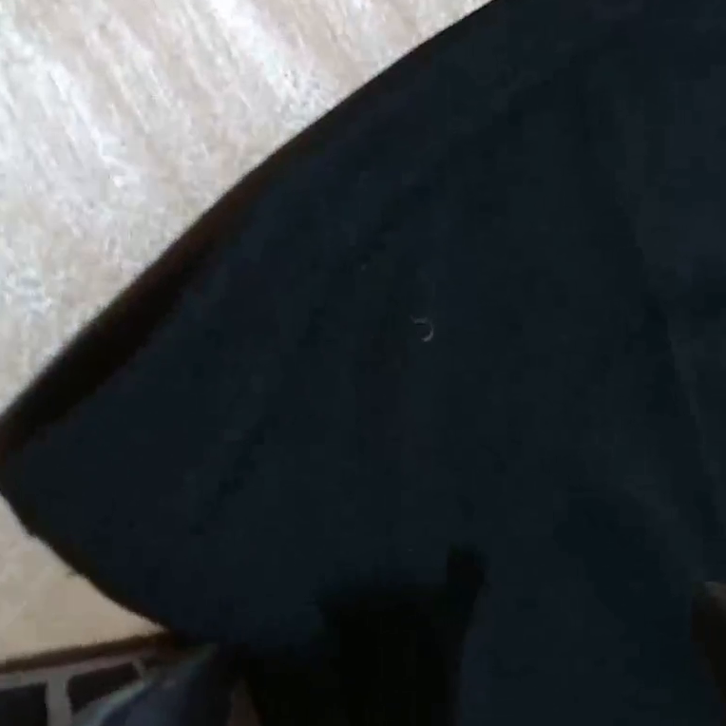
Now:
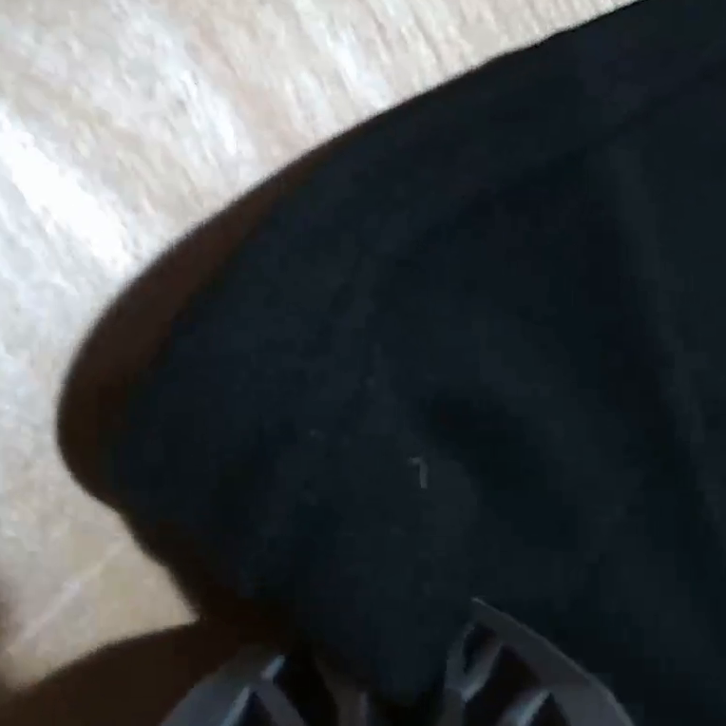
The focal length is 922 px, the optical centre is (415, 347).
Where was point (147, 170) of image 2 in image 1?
[300, 12]
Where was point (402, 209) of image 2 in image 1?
[478, 63]
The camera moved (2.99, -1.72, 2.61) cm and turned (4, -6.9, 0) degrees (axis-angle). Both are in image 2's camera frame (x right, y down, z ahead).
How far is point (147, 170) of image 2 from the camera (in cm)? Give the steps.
In image 1: (300, 12)
Lens distortion: small
Corrected for the turn = (300, 12) rotated by (-4, 6.9, 0) degrees = (413, 85)
Parallax in x = 413 - 147 = 266 px
Pixels from centre = 413 - 415 = -2 px
Depth = (focal length * move right - pixels from centre * move ahead) / parallax = (922 * 2.99 - (-2) * 2.61) / 266 = (2756.78 - (-5.22)) / 266 = 2762 / 266 = 10.4 cm
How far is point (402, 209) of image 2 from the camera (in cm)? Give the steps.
In image 1: (478, 63)
Lens distortion: small
Corrected for the turn = (478, 63) rotated by (-4, 6.9, 0) degrees = (589, 128)
Parallax in x = 589 - 402 = 187 px
Pixels from centre = 589 - 415 = 174 px
Depth = (focal length * move right - pixels from centre * move ahead) / parallax = (922 * 2.99 - 174 * 2.61) / 187 = (2756.78 - 454.14) / 187 = 2302.64 / 187 = 12.3 cm
